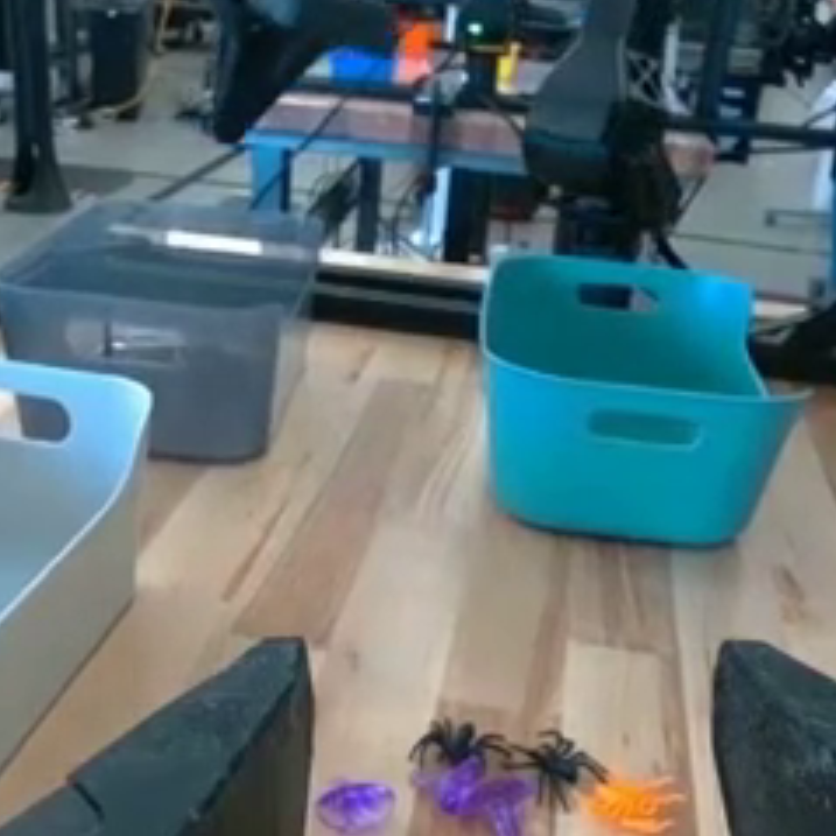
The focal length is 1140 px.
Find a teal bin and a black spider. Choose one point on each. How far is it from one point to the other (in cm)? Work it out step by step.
Teal bin: at (641, 424), depth ≈ 48.2 cm
Black spider: at (557, 760), depth ≈ 37.2 cm
Offset in the image plane ≈ 12.8 cm
Depth offset = 48.2 − 37.2 = 11.0 cm
Total distance = √(offset in the image plane² + depth offset²) = √(12.8² + 11.0²) = 16.9 cm
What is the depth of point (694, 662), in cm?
43.4
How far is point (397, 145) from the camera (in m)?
1.723
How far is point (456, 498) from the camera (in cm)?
54.5
